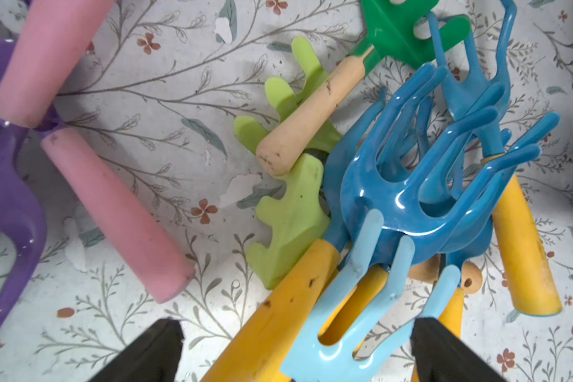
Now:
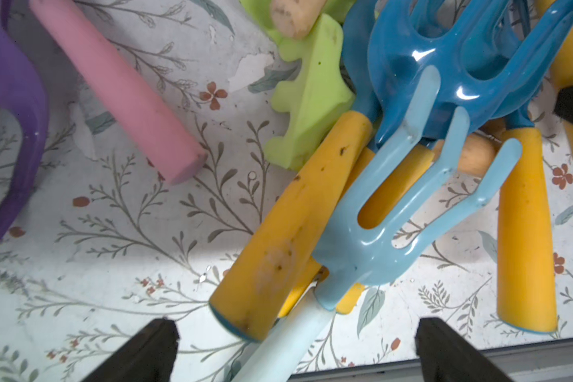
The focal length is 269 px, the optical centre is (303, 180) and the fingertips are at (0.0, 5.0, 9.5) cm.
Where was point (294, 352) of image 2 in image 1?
out of view
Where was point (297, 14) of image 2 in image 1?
[277, 163]
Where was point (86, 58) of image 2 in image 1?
[89, 192]
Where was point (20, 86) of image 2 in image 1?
[19, 211]
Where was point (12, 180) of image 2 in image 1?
out of view
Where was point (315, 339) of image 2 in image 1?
out of view
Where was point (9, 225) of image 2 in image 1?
out of view
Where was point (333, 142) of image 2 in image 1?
[303, 272]
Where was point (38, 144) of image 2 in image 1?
[30, 264]
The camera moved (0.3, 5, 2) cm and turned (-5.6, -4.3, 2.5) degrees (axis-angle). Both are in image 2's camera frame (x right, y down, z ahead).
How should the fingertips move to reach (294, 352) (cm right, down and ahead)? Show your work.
Match in image 1: out of view, so can't triangulate
Depth by eye ~ 14.7 cm
Right of the camera ~ -0.4 cm
Down from the camera ~ 8.8 cm
From the fingertips = (right, down, depth) - fingertips = (-0.4, 8.8, 14.7) - (0.0, 5.0, 9.5) = (-0.4, 3.8, 5.2) cm
Would closing now pinch that exact spot? no
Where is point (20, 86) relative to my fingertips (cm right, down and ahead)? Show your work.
Match in image 1: (19, 211)
Lens distortion: small
Corrected for the turn = (19, 211) rotated by (5.6, 4.3, -2.5) degrees = (62, 194)
Disparity in y = 194 - 86 = 108 px
Pixels from centre = 194 - 180 = 14 px
Depth = (focal length * move down - pixels from centre * move ahead) / disparity = (269 * 5 - 14 * 2) / 108 = (1345 - 28) / 108 = 1317 / 108 = 12.2 cm
Right of the camera ~ -12.8 cm
Down from the camera ~ -4.0 cm
From the fingertips = (right, down, depth) - fingertips = (-12.8, -4.0, 12.2) - (0.0, 5.0, 9.5) = (-12.8, -9.0, 2.7) cm
Would closing now pinch that exact spot? no
